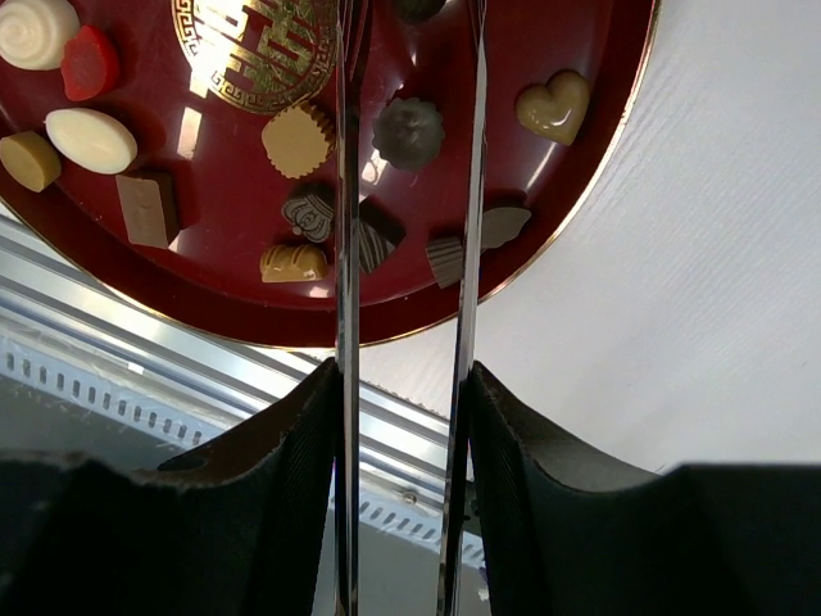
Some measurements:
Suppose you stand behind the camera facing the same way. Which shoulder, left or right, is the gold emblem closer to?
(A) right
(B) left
(B) left
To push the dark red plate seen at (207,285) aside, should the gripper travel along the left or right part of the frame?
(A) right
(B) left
(B) left
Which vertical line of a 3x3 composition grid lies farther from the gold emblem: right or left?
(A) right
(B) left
(A) right
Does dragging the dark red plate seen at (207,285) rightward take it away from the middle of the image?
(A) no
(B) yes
(A) no
